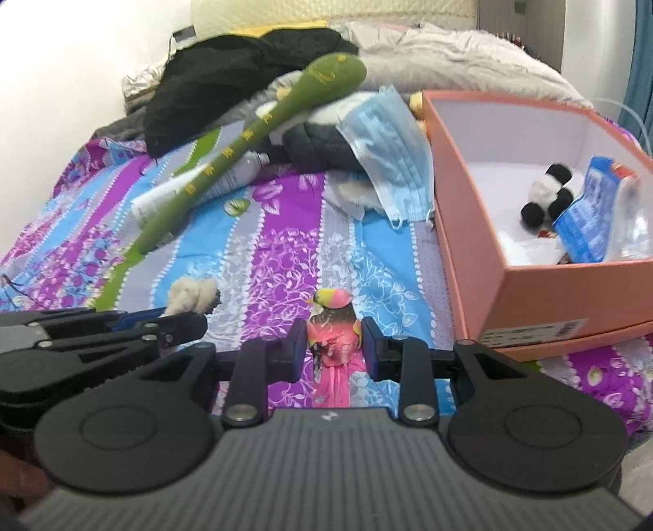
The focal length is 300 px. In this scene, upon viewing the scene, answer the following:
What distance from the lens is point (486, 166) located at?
425 mm

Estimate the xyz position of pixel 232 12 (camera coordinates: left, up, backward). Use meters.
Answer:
(0.630, 1.519, -1.389)

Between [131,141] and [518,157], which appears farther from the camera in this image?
[131,141]

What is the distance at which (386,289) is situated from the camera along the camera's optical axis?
264mm

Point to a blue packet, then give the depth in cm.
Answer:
(588,221), 21.1 cm

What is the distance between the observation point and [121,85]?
4.489 ft

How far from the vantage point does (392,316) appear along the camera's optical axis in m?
0.254

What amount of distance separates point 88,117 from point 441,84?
1.764 meters

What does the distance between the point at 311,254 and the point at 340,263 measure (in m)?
0.035

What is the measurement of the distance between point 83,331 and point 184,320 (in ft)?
0.223

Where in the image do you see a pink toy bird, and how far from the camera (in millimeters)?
(333, 327), 134 millimeters

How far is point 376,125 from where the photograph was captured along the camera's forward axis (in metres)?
0.356

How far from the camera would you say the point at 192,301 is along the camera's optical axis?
179mm

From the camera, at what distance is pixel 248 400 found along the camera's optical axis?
6.1 cm

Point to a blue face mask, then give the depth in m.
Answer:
(392, 159), 0.369 m

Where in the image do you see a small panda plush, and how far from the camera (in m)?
[549,196], 0.296 m

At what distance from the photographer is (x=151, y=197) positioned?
0.404 m

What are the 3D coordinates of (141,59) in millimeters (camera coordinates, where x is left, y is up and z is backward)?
(1289, 1306, -1433)

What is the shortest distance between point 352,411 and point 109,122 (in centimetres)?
206.0

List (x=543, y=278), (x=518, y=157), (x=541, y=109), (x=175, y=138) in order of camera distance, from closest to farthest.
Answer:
(x=543, y=278) < (x=541, y=109) < (x=518, y=157) < (x=175, y=138)

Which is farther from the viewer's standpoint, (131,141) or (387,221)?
(131,141)

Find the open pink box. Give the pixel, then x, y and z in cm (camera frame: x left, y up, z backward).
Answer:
(543, 286), at (-12.4, -2.0, -14.6)
